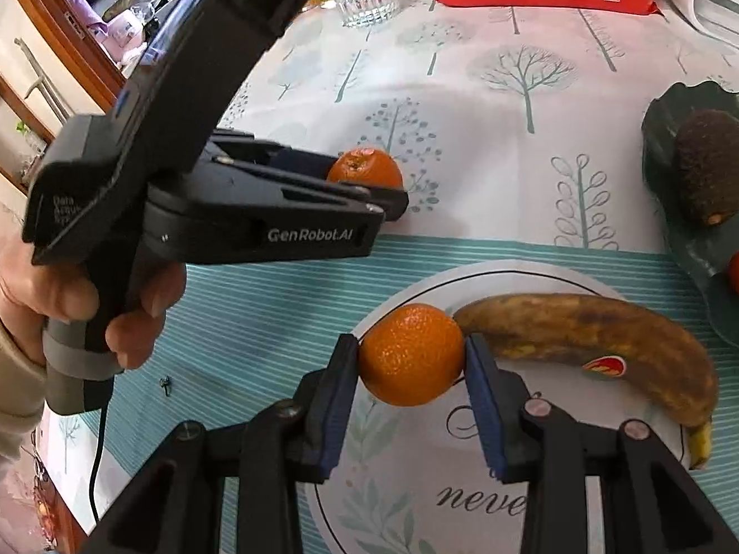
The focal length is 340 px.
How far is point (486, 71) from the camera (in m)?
0.260
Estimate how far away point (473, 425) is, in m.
0.146
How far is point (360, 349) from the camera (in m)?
0.116
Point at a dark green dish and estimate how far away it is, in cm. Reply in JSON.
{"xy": [689, 254], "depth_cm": 13.5}
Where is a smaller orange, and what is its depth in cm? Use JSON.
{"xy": [410, 354], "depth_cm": 10.7}
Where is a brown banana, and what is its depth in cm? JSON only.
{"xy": [583, 333], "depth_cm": 12.5}
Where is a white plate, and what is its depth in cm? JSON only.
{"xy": [465, 535], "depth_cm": 12.0}
